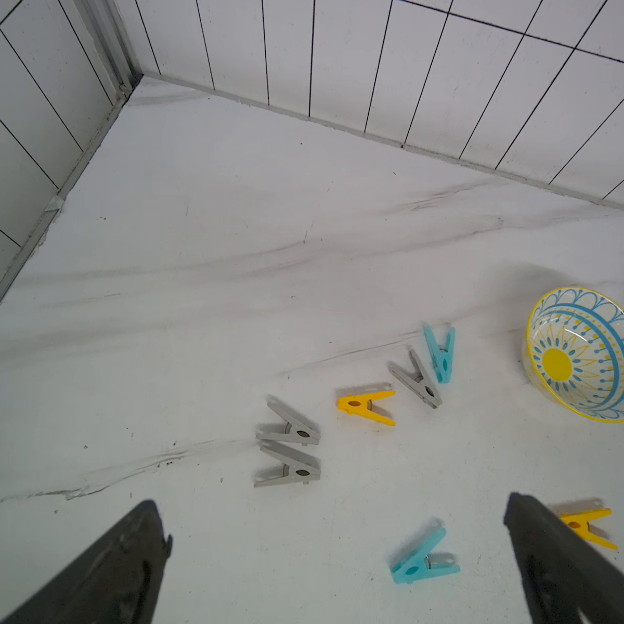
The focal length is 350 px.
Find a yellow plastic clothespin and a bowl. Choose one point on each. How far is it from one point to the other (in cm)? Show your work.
Yellow plastic clothespin: pixel (356, 404), depth ≈ 32.7 cm
Bowl: pixel (588, 362), depth ≈ 35.9 cm
Difference across the image ≈ 24.2 cm
Depth difference = 35.9 - 32.7 = 3.2 cm
Total distance = √(difference across the image² + depth difference²) = √(24.2² + 3.2²) = 24.4 cm
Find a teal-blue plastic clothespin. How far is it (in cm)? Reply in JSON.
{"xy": [440, 354], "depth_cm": 35.1}
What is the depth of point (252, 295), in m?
0.361
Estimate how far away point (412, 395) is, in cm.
34.1
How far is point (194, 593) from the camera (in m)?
0.268
